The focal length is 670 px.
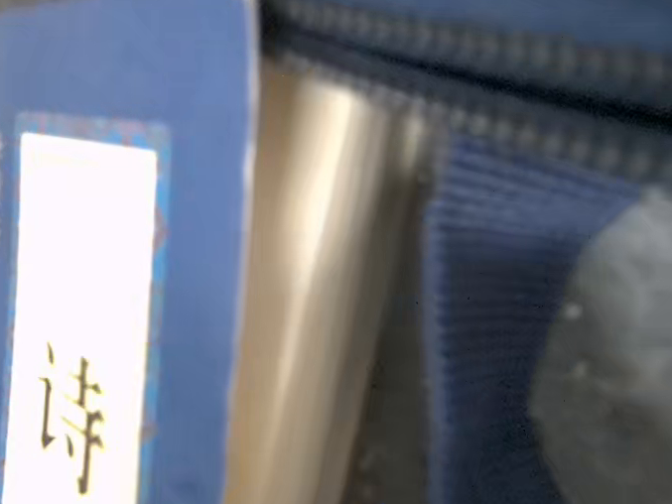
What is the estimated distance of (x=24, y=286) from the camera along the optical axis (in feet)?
0.287

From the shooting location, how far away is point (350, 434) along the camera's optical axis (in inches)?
3.31

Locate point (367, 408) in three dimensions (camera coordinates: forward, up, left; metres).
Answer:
(0.089, -0.019, -0.003)

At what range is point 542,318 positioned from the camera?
0.082 m

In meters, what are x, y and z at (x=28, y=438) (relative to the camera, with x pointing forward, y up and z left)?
(0.086, -0.025, 0.043)

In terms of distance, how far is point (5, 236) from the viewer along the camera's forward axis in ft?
0.296

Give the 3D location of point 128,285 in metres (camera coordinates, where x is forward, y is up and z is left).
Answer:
(0.077, -0.004, 0.025)

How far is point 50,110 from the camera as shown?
0.085 m

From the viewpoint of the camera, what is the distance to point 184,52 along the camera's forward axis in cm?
7.2

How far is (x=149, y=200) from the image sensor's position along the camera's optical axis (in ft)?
0.247

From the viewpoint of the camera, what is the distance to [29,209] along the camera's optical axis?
0.087 metres

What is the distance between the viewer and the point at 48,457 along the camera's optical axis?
8.3 cm
